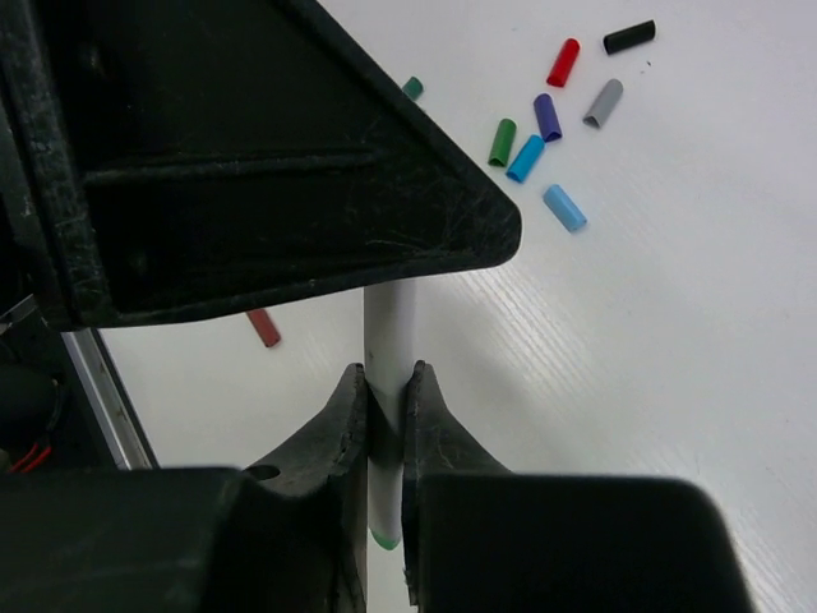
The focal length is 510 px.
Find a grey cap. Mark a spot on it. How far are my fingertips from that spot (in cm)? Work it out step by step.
Where the fingertips would meet: at (393, 375), depth ≈ 14.9 cm
Grey cap: at (610, 92), depth ≈ 32.0 cm
Forward = object depth − fingertip depth = 32.0 − 14.9 = 17.1 cm
Right of the fingertips ≈ 13.3 cm
Down from the fingertips ≈ -15.8 cm
Total distance = √(forward² + right² + down²) = √(17.1² + 13.3² + (-15.8)²) = 26.8 cm
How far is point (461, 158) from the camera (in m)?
0.097
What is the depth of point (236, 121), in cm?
8.4
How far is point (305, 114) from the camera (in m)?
0.087
